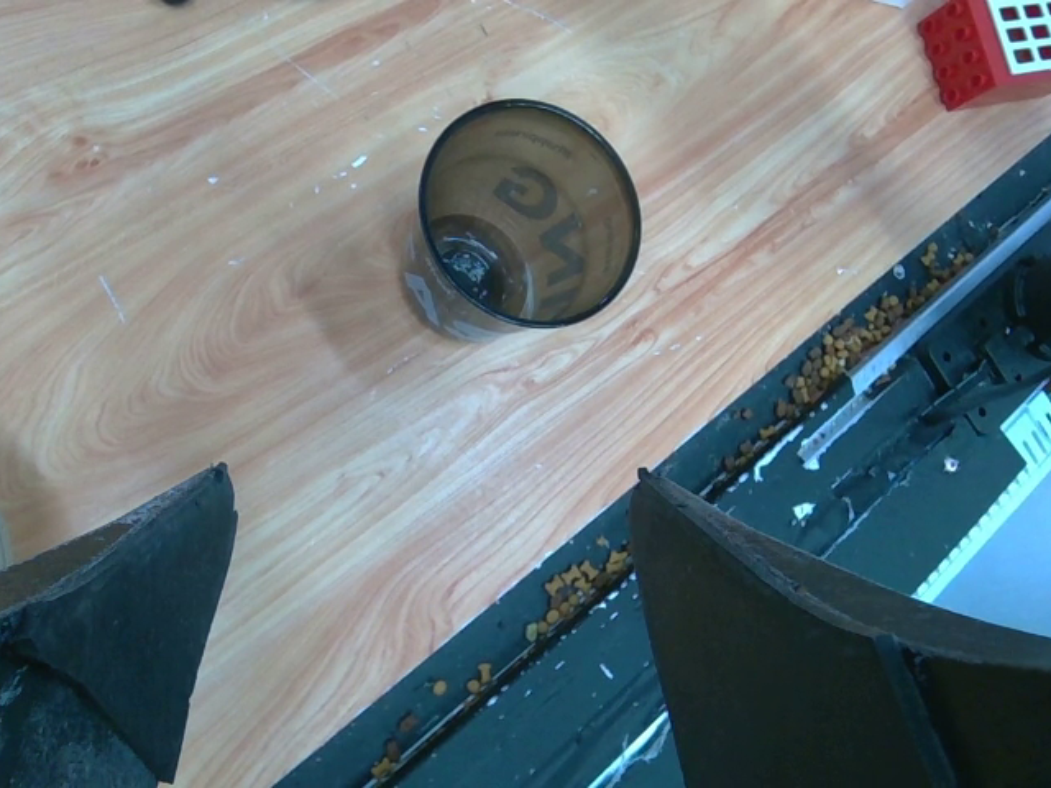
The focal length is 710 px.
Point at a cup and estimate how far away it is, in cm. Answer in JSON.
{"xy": [524, 242], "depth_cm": 34.7}
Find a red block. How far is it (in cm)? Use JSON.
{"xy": [1007, 48], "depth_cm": 43.8}
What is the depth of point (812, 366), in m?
0.423
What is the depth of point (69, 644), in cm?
8.1
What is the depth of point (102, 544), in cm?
9.9
